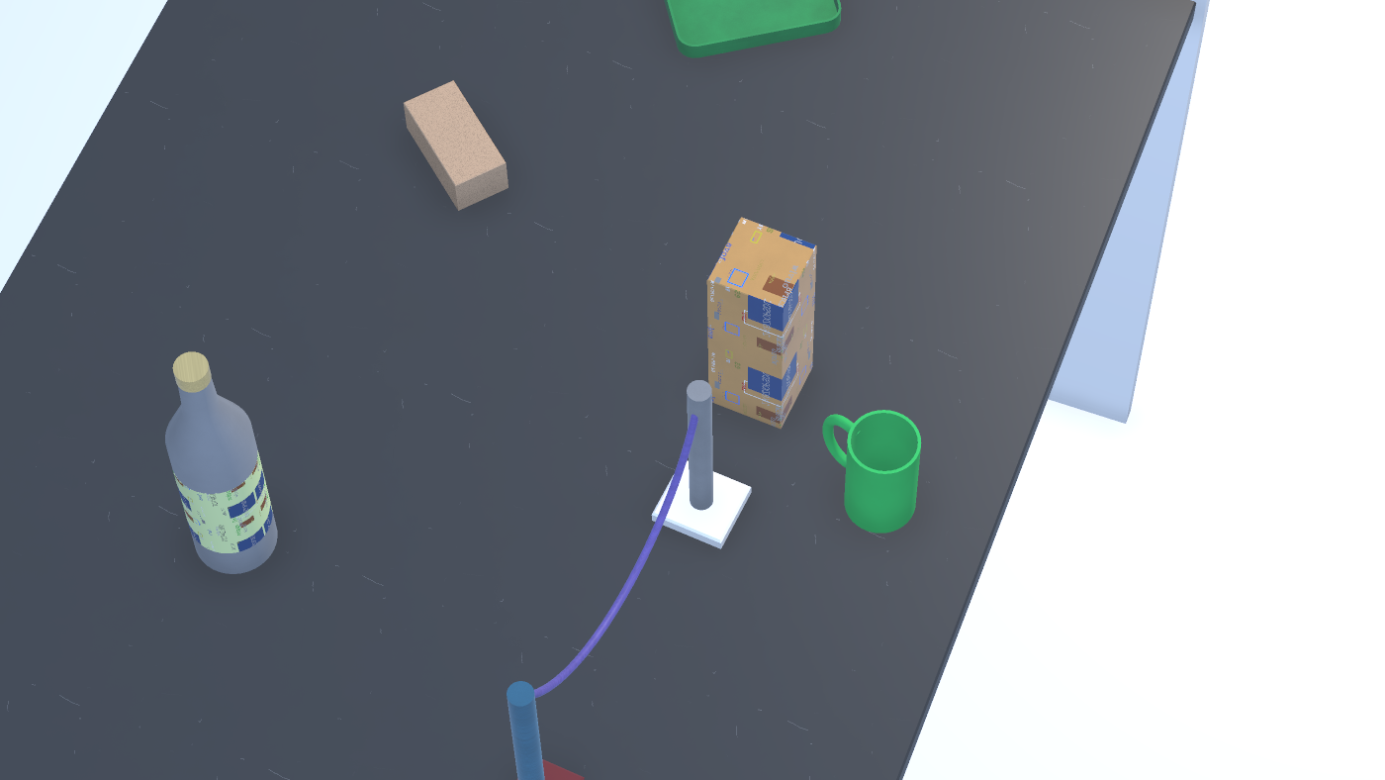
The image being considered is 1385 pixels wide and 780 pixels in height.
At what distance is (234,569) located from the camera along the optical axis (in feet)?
10.215

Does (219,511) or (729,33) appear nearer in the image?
(219,511)

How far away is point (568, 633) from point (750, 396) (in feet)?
0.919

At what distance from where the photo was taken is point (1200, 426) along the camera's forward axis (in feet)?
13.614

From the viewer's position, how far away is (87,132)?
4.391 meters

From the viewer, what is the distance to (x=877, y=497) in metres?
3.077

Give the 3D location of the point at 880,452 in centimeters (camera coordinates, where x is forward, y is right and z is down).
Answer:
(313.3, 17.2, 5.7)

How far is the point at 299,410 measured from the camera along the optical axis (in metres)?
3.208

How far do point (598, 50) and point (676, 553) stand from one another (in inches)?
22.49

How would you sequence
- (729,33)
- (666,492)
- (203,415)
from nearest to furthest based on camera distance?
(203,415), (666,492), (729,33)

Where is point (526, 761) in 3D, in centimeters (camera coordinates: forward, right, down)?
(287.7, -13.9, 31.1)

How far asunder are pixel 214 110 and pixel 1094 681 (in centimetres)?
126.6

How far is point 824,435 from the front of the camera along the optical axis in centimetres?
312.4

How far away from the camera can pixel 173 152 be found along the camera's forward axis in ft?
11.020

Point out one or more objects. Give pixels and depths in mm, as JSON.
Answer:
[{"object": "mug", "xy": [877, 467], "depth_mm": 3157}]

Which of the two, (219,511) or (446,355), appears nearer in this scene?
(219,511)

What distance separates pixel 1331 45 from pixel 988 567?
0.895 meters

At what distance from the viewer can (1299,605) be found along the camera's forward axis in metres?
4.024
